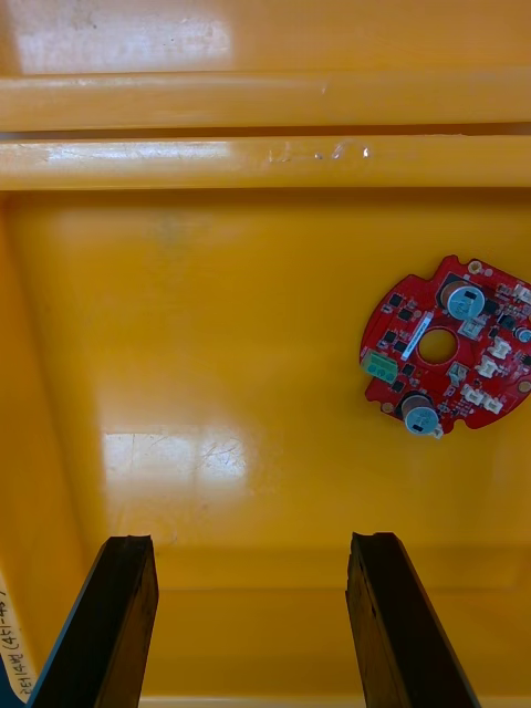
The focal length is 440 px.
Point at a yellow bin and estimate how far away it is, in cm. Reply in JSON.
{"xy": [193, 259], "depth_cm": 21.3}
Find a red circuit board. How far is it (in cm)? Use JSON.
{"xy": [509, 384], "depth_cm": 22.2}
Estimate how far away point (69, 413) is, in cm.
24.8
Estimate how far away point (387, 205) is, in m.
0.202
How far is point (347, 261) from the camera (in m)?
0.213
